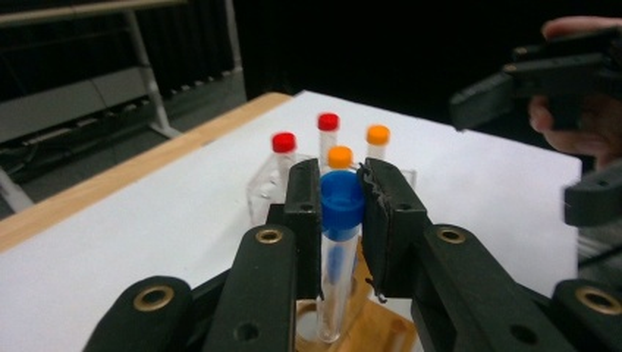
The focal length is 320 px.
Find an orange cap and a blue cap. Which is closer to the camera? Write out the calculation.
Orange cap: at (379, 134), depth ≈ 29.0 cm
Blue cap: at (342, 192), depth ≈ 9.1 cm
Comparison: 9.1 < 29.0
Answer: blue cap
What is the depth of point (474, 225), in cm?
35.9
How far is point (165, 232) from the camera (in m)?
0.360
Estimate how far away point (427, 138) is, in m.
0.518
